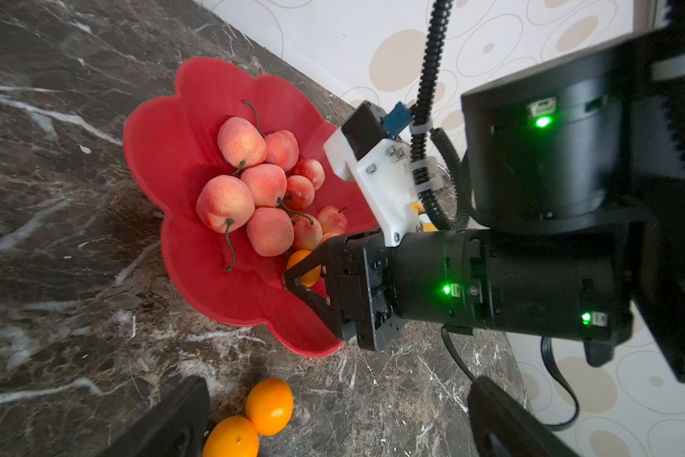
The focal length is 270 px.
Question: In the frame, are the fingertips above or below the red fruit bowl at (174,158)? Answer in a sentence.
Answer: The fingertips appear below the red fruit bowl at (174,158) in the frame.

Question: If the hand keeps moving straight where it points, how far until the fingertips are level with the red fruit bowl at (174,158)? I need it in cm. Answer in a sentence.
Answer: Projected onto the approach axis, the distance from the fingertips to the red fruit bowl at (174,158) comes to 13.7 centimeters.

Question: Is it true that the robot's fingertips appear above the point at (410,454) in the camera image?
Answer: Yes.

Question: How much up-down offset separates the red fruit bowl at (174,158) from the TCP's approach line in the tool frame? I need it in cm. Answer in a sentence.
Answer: The TCP, moving up or down in the tool frame to center on the red fruit bowl at (174,158), needs to go 4.9 centimeters up.

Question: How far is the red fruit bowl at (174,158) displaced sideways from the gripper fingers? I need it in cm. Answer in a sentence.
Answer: Seen from the wrist camera, the red fruit bowl at (174,158) is offset from the fingertips by 11.8 centimeters to the left.

